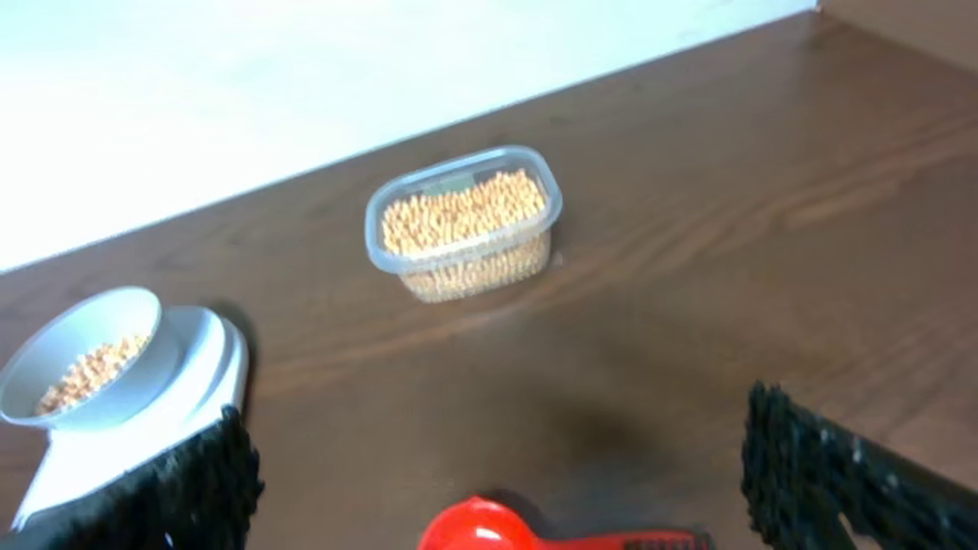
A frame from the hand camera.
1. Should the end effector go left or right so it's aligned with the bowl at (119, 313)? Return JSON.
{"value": "left"}
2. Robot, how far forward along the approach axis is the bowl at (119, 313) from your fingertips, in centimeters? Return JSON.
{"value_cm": 28.7}
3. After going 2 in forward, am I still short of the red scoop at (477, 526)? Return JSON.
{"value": true}
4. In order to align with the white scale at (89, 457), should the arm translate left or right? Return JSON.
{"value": "left"}
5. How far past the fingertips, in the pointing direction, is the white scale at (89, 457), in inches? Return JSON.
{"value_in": 8.0}
